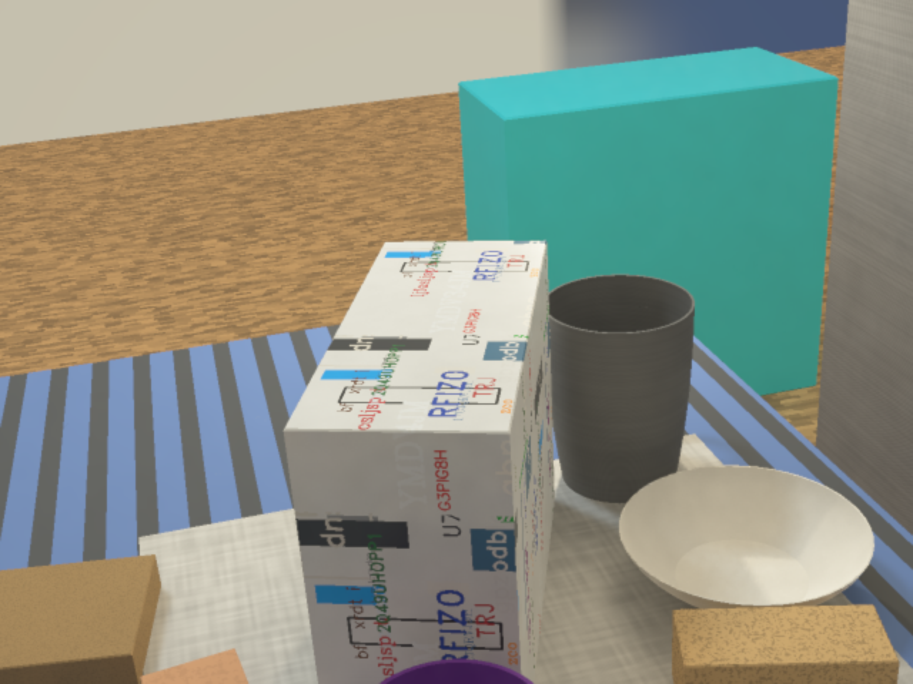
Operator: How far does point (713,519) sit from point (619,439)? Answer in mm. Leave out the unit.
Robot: 77
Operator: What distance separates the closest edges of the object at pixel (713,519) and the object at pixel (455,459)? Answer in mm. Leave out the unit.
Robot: 44
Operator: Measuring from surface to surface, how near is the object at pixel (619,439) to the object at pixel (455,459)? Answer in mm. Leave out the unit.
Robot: 7
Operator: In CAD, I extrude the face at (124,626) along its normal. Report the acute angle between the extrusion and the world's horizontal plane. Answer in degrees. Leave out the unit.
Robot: 90
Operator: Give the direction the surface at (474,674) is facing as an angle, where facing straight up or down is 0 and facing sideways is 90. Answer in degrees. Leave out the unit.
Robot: 90
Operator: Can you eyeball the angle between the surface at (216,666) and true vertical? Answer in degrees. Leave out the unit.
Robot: 90
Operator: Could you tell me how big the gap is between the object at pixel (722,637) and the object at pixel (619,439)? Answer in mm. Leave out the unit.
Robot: 165
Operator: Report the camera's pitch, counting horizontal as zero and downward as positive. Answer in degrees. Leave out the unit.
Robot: 25
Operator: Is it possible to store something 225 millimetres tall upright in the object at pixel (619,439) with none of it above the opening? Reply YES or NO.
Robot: NO
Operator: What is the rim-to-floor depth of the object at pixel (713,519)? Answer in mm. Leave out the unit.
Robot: 34
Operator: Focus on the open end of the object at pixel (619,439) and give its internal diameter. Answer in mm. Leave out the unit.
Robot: 96
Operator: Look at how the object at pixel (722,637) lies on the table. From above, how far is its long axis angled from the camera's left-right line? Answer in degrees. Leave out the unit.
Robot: 2
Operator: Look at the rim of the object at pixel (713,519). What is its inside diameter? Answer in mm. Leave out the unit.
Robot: 143
